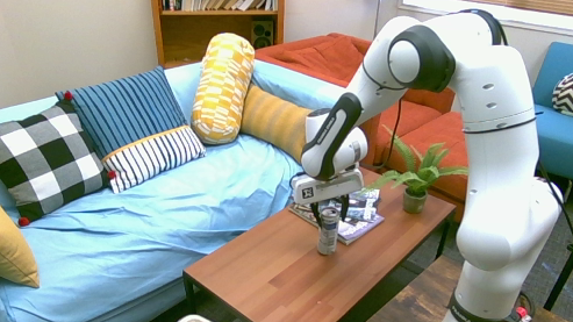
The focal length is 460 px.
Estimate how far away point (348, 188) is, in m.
1.29
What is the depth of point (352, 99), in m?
0.95
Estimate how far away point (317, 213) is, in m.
1.32
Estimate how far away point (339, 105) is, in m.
0.97
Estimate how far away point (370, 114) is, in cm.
96.5
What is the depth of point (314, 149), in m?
1.07
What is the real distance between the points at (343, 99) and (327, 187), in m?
0.36
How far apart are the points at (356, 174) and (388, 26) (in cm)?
47.9
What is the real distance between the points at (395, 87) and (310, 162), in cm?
26.6
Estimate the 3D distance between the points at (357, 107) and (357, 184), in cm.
37.4
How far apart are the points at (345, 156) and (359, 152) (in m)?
0.05
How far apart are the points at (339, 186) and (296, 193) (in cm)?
12.3
